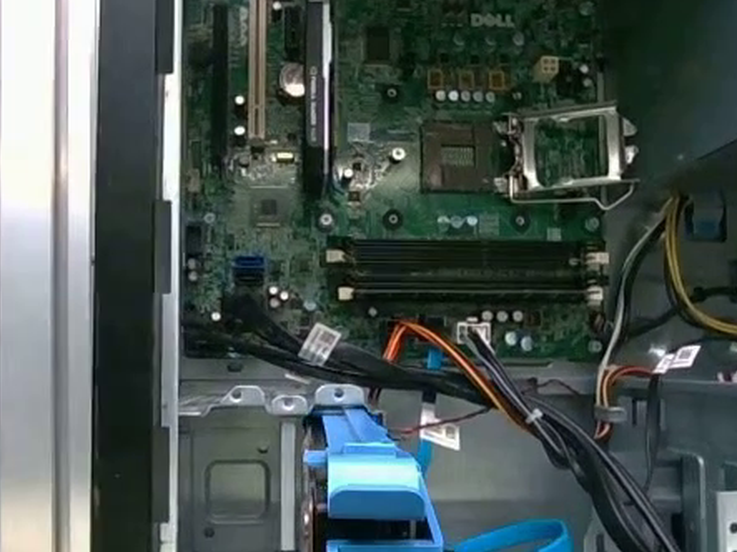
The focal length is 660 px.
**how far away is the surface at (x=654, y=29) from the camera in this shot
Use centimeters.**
37.0 cm

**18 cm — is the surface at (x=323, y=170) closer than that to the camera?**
nope

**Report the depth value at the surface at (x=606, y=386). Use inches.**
14.6 in

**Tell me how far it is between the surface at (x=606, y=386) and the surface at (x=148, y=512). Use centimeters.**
26.2 cm

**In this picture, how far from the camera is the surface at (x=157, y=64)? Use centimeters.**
22.5 cm

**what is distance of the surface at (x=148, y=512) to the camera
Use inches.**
8.0 in

